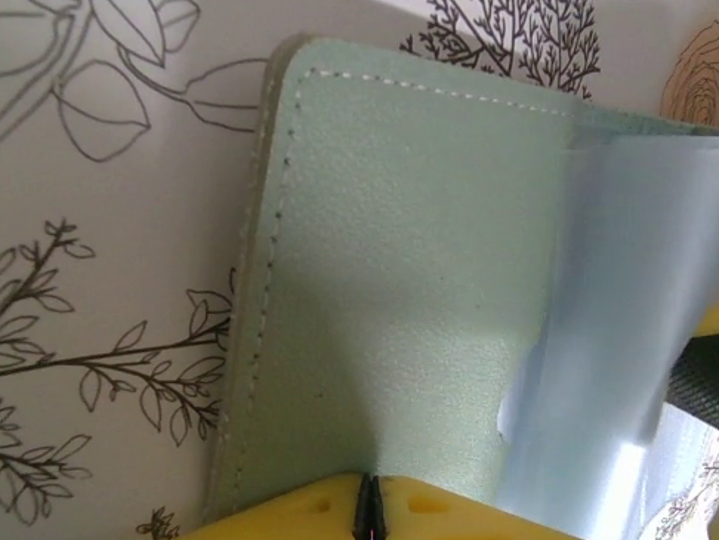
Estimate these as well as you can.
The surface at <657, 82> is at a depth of 118 millimetres.
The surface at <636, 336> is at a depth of 127 millimetres.
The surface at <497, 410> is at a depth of 104 millimetres.
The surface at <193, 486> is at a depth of 78 millimetres.
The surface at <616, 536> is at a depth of 158 millimetres.
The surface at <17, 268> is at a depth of 59 millimetres.
